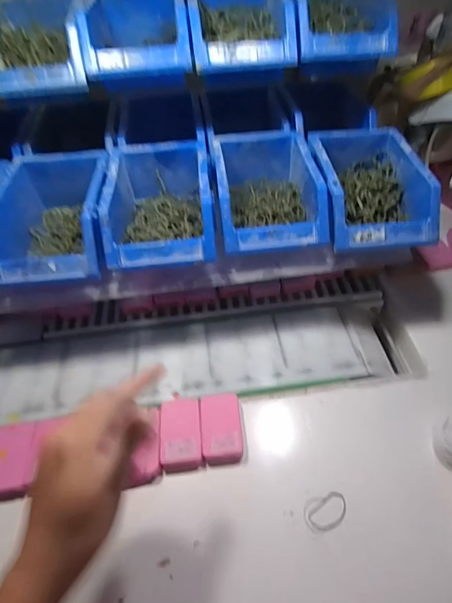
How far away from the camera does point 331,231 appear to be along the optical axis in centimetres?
42.1

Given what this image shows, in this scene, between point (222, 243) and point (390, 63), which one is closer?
point (222, 243)

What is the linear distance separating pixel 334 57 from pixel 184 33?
18.0 cm

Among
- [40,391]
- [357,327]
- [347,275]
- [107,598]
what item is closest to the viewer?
[107,598]

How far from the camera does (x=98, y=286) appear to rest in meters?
0.438

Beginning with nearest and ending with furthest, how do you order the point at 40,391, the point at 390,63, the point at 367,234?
the point at 367,234
the point at 40,391
the point at 390,63

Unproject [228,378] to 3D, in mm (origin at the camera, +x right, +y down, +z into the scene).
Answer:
(4, 96, 459)

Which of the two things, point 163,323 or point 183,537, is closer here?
point 183,537

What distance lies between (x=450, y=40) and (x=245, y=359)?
1.776ft

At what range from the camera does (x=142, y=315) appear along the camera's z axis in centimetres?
54.6

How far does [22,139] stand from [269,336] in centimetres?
48.8

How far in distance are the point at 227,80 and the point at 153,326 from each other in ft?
1.346

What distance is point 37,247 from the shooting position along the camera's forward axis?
1.575ft

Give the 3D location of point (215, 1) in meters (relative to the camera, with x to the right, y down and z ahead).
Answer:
(-0.013, -0.422, 0.523)

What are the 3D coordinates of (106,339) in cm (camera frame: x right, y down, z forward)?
(-16.6, 5.3, 52.2)

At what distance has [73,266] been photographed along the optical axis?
0.411 m

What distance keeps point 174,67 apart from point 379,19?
267 mm

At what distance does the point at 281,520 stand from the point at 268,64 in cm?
51.1

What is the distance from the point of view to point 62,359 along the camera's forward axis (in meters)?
0.500

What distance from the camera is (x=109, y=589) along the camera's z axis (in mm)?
335

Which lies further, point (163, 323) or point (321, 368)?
point (163, 323)

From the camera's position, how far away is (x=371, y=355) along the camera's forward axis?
0.477m

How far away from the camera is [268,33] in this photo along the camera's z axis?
46.9 cm
